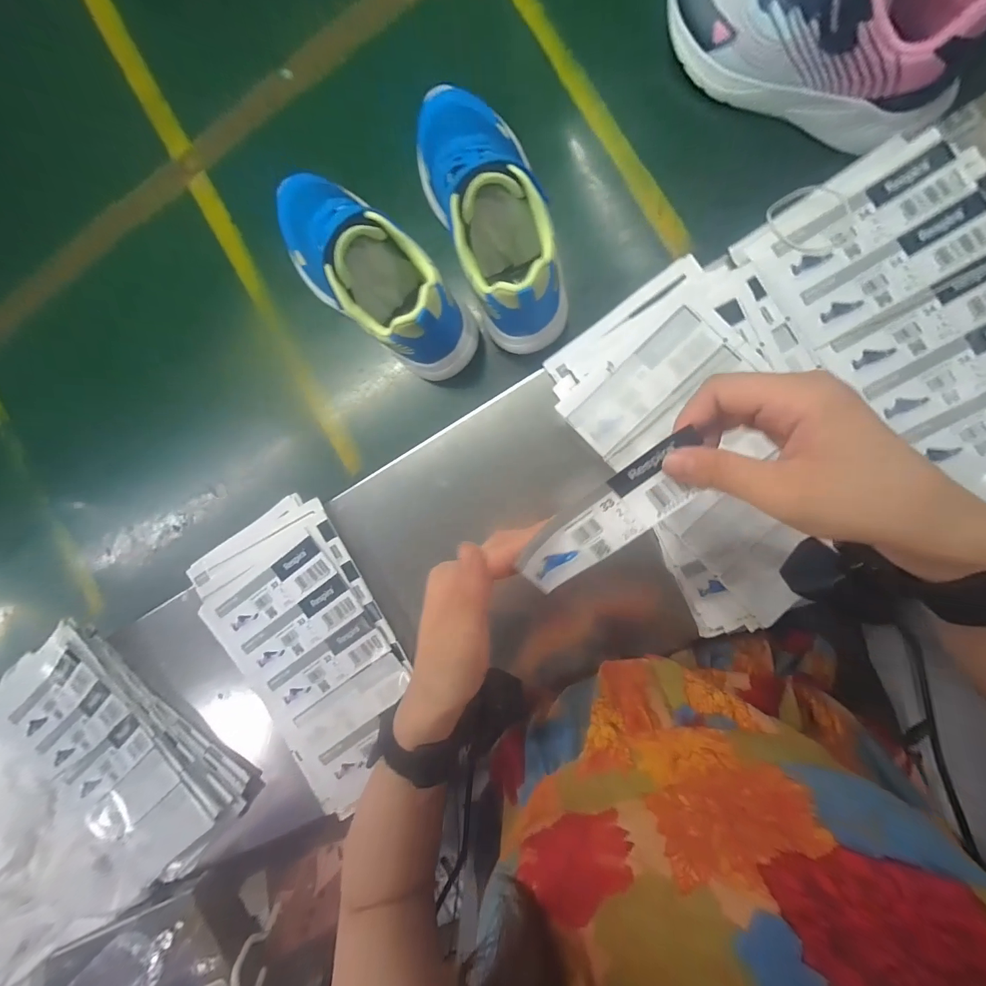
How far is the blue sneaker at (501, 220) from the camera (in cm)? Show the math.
Edges: (434, 86), (551, 345)
Physical size across the view ~ 22.8 cm
Size in pixels = sqrt((551 - 434)**2 + (345 - 86)**2) = 284 px
Focal length ~ 420 px
Distance = focal length * physical size / size in pixels = 420 * 22.8 / 284 = 33.7 cm
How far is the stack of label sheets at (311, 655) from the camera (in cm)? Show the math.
Edges: (192, 563), (352, 812)
Physical size across the view ~ 28.1 cm
Size in pixels = sqrt((352 - 192)**2 + (812 - 563)**2) = 296 px
Distance = focal length * physical size / size in pixels = 420 * 28.1 / 296 = 39.9 cm
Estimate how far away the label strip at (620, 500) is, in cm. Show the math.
Edges: (519, 571), (702, 440)
Physical size across the view ~ 12.7 cm
Size in pixels = sqrt((702 - 519)**2 + (571 - 440)**2) = 225 px
Distance = focal length * physical size / size in pixels = 420 * 12.7 / 225 = 23.7 cm
